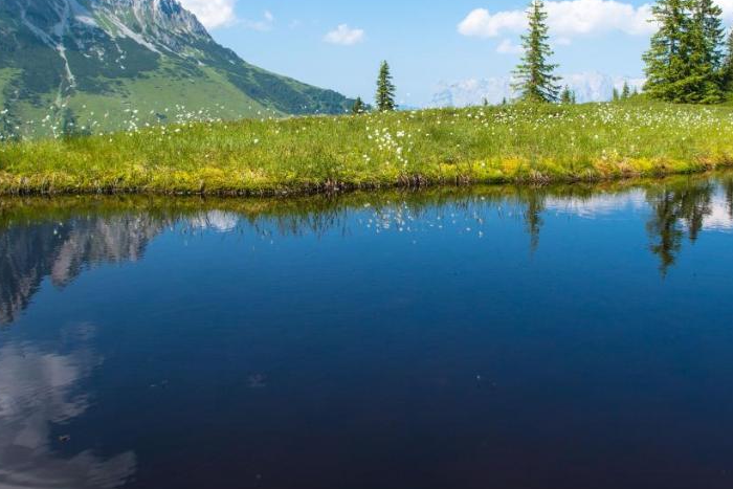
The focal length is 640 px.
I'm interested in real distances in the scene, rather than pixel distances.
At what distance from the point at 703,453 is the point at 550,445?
4.36 feet

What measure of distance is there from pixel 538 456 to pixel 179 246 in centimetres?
946

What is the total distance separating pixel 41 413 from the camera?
699cm

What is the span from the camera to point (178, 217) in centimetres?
1626

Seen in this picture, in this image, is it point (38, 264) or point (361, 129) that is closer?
point (38, 264)

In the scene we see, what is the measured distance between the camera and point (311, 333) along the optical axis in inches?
340

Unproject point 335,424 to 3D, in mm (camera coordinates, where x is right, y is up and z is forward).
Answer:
(-259, -1687, 6345)

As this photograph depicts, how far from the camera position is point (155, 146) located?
861 inches

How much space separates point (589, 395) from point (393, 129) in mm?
19704

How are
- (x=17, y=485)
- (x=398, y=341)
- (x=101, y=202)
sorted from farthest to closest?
(x=101, y=202)
(x=398, y=341)
(x=17, y=485)

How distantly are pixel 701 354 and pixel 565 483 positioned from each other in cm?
342

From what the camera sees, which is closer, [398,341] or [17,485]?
[17,485]

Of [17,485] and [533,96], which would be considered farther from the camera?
[533,96]

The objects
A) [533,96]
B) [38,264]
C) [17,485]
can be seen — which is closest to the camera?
[17,485]

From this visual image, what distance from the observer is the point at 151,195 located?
764 inches

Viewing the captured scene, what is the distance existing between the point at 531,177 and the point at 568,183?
1.24 metres

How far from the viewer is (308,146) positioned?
21633 millimetres

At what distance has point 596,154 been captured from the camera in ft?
72.6

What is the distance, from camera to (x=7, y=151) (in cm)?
2098

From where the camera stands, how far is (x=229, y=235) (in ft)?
46.4

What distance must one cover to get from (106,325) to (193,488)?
4453mm

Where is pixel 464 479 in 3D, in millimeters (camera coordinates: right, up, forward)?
(830, -1908, 5402)

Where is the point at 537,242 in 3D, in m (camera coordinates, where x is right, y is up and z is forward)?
(3.57, 0.06, 12.96)
